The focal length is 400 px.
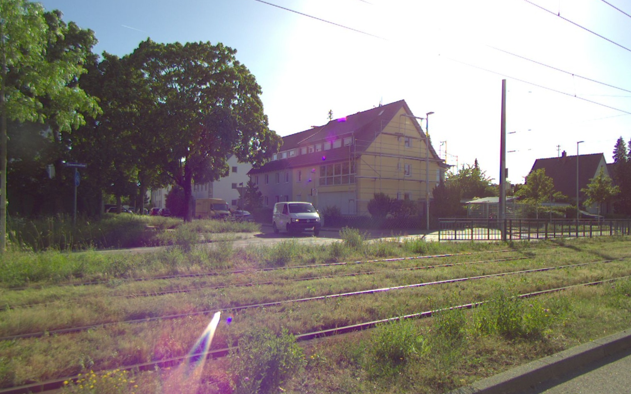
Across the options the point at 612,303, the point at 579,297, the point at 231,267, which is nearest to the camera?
the point at 612,303

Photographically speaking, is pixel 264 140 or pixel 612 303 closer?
pixel 612 303

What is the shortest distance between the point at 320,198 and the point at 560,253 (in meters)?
31.0

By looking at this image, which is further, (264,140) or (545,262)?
(264,140)

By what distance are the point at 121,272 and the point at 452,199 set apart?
34743mm

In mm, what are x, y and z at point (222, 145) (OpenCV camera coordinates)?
(-5503, -2942, 23525)

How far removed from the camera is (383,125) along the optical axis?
39335 mm

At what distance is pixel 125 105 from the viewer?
21599 mm

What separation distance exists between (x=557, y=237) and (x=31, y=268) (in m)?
19.6

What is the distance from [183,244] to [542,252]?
10533 mm

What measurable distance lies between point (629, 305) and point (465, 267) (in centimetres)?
361

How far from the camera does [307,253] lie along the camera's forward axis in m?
11.2

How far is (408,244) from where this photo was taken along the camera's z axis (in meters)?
13.7

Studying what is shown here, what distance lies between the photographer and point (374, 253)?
1210 centimetres

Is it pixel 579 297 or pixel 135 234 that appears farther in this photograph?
pixel 135 234

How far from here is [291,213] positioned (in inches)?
915

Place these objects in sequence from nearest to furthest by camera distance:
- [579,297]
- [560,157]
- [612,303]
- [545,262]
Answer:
[612,303] < [579,297] < [545,262] < [560,157]

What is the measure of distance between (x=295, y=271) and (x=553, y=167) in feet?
216

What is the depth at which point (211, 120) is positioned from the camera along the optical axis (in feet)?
75.7

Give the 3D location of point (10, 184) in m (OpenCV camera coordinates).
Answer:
(-14.95, -0.60, 19.07)

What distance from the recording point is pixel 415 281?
7890 millimetres

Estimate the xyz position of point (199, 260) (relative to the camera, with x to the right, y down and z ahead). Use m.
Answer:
(-2.78, 1.46, 9.53)

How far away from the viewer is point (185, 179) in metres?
29.4
